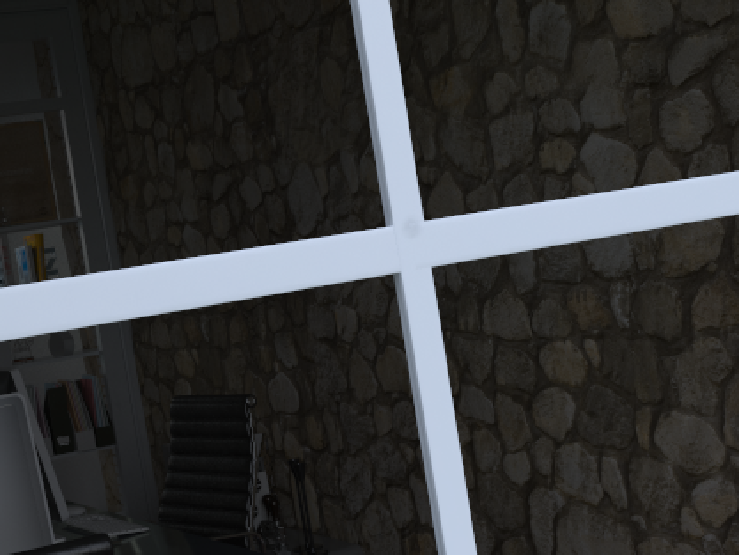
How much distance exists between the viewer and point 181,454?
184 inches

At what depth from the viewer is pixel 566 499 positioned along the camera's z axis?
3.91 m

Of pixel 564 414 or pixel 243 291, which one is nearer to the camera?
pixel 243 291

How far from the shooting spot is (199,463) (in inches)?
181

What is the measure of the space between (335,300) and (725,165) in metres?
1.81

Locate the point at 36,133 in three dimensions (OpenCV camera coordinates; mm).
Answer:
(-1406, -607, 6534)

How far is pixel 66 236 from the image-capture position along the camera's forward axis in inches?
280

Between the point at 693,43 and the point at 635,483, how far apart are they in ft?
3.36

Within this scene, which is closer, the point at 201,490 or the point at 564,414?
the point at 564,414

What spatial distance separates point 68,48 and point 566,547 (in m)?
3.47

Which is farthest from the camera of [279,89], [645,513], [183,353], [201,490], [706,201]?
[183,353]

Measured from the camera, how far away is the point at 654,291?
350 centimetres

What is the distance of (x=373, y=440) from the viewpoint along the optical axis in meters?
4.77

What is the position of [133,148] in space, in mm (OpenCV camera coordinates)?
(-936, -514, 6178)

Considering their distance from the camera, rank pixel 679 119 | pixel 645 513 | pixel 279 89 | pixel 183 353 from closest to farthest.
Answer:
pixel 679 119
pixel 645 513
pixel 279 89
pixel 183 353

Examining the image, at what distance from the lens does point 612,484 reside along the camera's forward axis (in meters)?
3.74

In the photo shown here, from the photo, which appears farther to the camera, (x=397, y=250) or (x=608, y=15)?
(x=608, y=15)

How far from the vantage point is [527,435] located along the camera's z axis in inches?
158

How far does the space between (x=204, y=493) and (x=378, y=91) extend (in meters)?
3.88

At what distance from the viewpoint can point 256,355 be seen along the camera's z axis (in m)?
5.42

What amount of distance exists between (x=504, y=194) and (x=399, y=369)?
0.81 m

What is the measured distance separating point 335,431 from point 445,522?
13.9 ft

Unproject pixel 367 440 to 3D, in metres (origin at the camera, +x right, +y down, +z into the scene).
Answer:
(-0.01, 0.50, 4.80)
